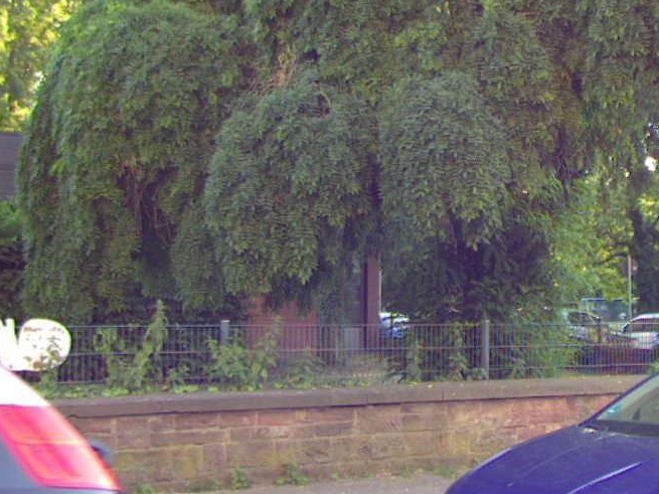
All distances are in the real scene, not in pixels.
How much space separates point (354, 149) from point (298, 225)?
0.80 m

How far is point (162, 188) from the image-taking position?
9.51 meters

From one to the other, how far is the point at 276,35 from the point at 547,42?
2444 mm

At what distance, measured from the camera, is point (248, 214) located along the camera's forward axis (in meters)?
8.35

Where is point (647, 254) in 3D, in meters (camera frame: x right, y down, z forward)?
(15.23, 0.31, 46.51)

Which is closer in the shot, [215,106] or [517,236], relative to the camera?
[215,106]

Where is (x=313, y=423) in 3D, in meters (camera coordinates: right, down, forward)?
(-0.12, 1.30, 7.60)

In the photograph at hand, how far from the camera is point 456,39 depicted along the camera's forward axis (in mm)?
8486

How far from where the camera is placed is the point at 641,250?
41.9 meters

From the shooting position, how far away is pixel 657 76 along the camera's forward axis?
8.14 m

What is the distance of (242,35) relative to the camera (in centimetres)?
959

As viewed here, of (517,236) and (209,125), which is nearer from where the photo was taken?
(209,125)

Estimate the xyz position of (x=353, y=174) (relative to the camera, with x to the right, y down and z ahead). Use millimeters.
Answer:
(217, -591, 8449)

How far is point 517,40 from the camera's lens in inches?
327

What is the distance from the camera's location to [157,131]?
30.4ft

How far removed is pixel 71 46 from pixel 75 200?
147 cm

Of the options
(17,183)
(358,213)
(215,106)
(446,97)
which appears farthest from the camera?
(17,183)

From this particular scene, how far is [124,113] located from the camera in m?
9.29

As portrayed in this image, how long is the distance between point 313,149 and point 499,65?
171 centimetres

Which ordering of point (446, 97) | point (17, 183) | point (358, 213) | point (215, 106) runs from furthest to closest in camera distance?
point (17, 183)
point (215, 106)
point (358, 213)
point (446, 97)

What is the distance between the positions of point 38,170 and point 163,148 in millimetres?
1672

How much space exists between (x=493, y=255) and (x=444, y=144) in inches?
106
